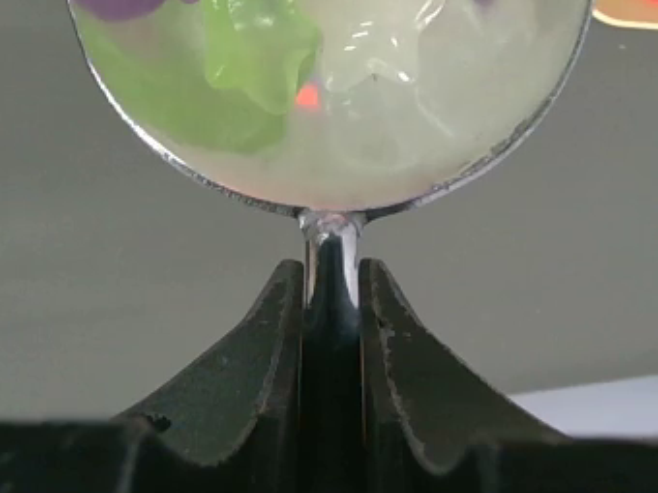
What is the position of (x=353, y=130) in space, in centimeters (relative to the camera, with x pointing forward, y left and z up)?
(10.7, -0.3, 1.7)

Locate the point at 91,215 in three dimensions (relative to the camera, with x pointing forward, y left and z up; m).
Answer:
(0.372, 0.115, 0.016)

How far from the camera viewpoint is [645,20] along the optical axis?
319 millimetres

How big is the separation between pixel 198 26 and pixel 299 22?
0.045 feet

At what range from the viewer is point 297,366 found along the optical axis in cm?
10.1

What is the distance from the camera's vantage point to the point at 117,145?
34.1cm

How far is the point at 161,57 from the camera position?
10.3 centimetres

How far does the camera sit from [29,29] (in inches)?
11.32

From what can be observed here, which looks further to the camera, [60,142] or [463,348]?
[463,348]

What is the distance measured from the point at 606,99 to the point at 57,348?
0.337 metres

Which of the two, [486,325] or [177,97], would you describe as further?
[486,325]

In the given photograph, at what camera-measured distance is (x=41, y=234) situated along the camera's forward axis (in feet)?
1.225

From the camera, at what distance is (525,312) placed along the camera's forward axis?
54.4cm

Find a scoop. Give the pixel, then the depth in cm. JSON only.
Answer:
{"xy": [337, 196], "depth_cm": 10.9}

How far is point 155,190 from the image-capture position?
368mm

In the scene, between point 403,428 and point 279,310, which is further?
point 279,310

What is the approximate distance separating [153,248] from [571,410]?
0.453m

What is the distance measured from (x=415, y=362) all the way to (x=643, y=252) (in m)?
0.470
